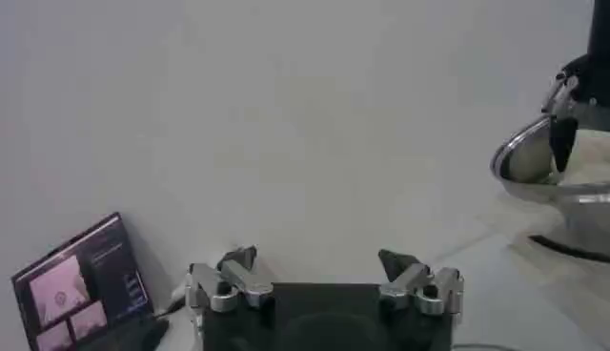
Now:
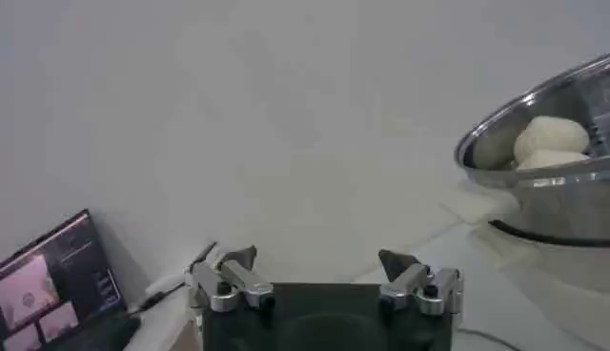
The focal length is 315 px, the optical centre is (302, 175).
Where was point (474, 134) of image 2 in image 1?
[510, 145]
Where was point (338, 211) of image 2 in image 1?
[364, 220]
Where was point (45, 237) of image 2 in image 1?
[78, 238]
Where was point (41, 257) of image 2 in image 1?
[74, 256]
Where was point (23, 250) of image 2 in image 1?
[57, 250]
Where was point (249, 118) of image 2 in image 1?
[276, 126]
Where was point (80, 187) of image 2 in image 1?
[112, 190]
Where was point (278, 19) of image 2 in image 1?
[308, 30]
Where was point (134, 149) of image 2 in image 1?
[165, 155]
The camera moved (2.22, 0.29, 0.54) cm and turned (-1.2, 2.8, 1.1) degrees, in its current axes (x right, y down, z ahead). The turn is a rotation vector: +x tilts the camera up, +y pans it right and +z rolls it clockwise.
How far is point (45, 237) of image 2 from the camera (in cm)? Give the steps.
In image 1: (78, 238)
Lens distortion: small
With the camera's turn undone = (78, 238) rotated by (1.2, -2.8, -1.1) degrees = (56, 238)
Parallax in x = 56 − 45 = 11 px
Pixels from centre = 56 − 302 = -246 px
Depth = (focal length × move right − pixels from centre × move ahead) ÷ parallax = (315 × 2.22 − (-246) × 0.54) ÷ 11 = (699.3 − (-132.84)) ÷ 11 = 832.14 ÷ 11 = 75.6 cm
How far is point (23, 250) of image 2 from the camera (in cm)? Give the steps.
In image 1: (57, 250)
Lens distortion: small
With the camera's turn undone = (57, 250) rotated by (1.2, -2.8, -1.1) degrees = (34, 251)
Parallax in x = 34 − 23 = 11 px
Pixels from centre = 34 − 302 = -268 px
Depth = (focal length × move right − pixels from centre × move ahead) ÷ parallax = (315 × 2.22 − (-268) × 0.54) ÷ 11 = (699.3 − (-144.72)) ÷ 11 = 844.02 ÷ 11 = 76.7 cm
